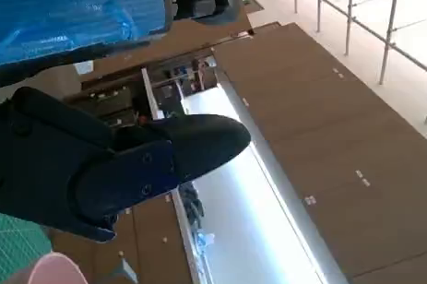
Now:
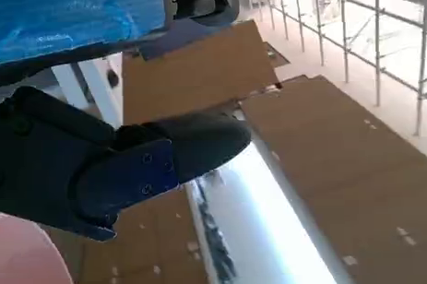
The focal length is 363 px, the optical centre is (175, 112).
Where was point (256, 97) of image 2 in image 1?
[228, 43]
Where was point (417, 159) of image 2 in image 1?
[379, 106]
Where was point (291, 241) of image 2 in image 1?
[258, 183]
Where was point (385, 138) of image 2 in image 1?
[352, 87]
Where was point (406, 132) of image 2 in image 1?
[371, 81]
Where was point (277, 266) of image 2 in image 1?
[243, 206]
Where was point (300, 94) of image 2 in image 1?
[272, 41]
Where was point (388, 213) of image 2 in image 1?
[349, 157]
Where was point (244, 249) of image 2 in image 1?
[213, 191]
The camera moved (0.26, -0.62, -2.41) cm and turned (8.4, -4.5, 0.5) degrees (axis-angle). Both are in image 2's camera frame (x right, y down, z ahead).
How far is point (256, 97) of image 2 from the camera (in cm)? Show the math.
In image 1: (228, 43)
Lens distortion: small
Corrected for the turn = (228, 43) rotated by (-8.4, 4.5, -0.5) degrees = (256, 96)
Disparity in y = 96 - 97 = -1 px, too small to triangulate
Depth by eye: about 356.1 cm
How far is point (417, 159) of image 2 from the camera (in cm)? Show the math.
In image 1: (379, 106)
Lens distortion: small
Corrected for the turn = (379, 106) rotated by (-8.4, 4.5, -0.5) degrees = (420, 159)
Disparity in x = 420 - 417 = 3 px, too small to triangulate
Depth by eye: about 239.0 cm
